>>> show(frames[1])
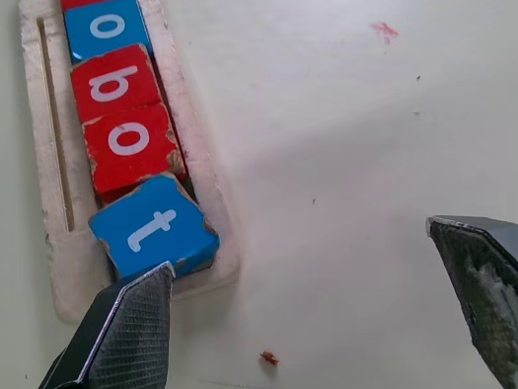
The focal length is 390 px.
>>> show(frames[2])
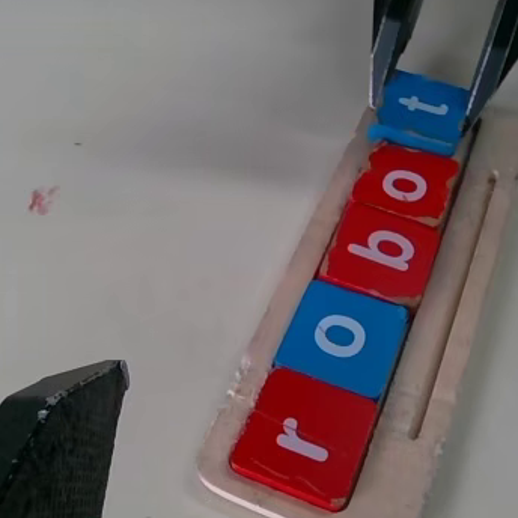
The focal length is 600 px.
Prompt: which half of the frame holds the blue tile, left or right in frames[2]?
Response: right

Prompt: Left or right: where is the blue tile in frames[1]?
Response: left

